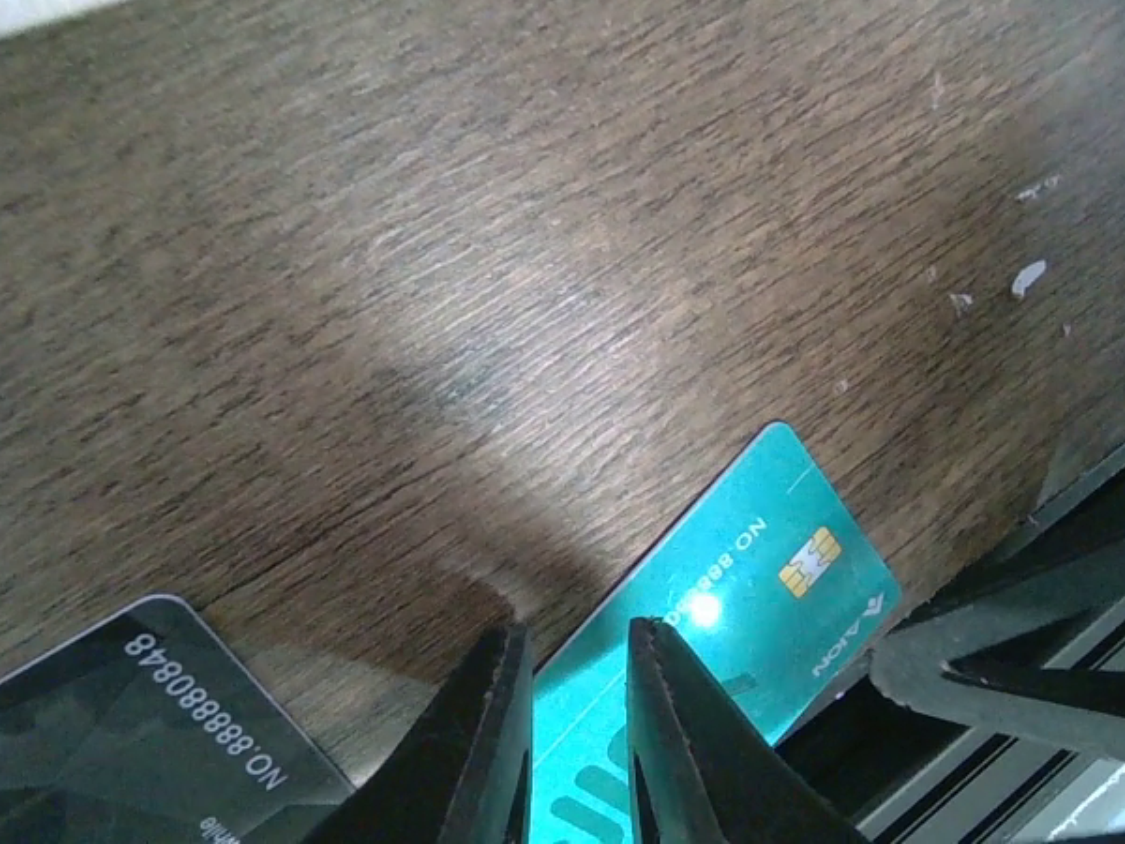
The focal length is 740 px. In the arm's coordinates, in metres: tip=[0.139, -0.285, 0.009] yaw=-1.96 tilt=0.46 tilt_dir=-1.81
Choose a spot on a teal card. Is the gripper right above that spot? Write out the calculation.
Teal card: at (769, 580)
Where the gripper would land: (564, 646)
Error right in the picture ~ 0.035 m
Error up in the picture ~ -0.001 m
Picture right, in the arm's axes = (cos(yaw), sin(yaw)) = (cos(-1.96), sin(-1.96)) = (-0.379, -0.925)
Picture up, in the arm's axes = (-sin(yaw), cos(yaw)) = (0.925, -0.379)
Move = error right * picture right + error up * picture up = 0.035 * (-0.379, -0.925) + (-0.001) * (0.925, -0.379) = (-0.014, -0.032) m
Target = tip + move = (0.139, -0.285) + (-0.014, -0.032) = (0.125, -0.317) m
Length of the move = sqrt((-0.014)**2 + (-0.032)**2) = 0.035 m
Lined up (within 0.02 m)? 0.035 >= 0.02, so no
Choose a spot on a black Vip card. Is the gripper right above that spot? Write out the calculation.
Black Vip card: at (137, 736)
Where the gripper would land: (564, 646)
Error right in the picture ~ -0.050 m
Error up in the picture ~ 0.006 m, ignoring height (the point only appears below the landing spot because of the viewpoint)
Picture right, in the arm's axes = (cos(yaw), sin(yaw)) = (cos(-1.96), sin(-1.96)) = (-0.379, -0.925)
Picture up, in the arm's axes = (-sin(yaw), cos(yaw)) = (0.925, -0.379)
Move = error right * picture right + error up * picture up = -0.050 * (-0.379, -0.925) + 0.006 * (0.925, -0.379) = (0.025, 0.044) m
Target = tip + move = (0.139, -0.285) + (0.025, 0.044) = (0.164, -0.241) m
Length of the move = sqrt(0.025**2 + 0.044**2) = 0.051 m
Lined up (within 0.02 m)? 0.051 >= 0.02, so no
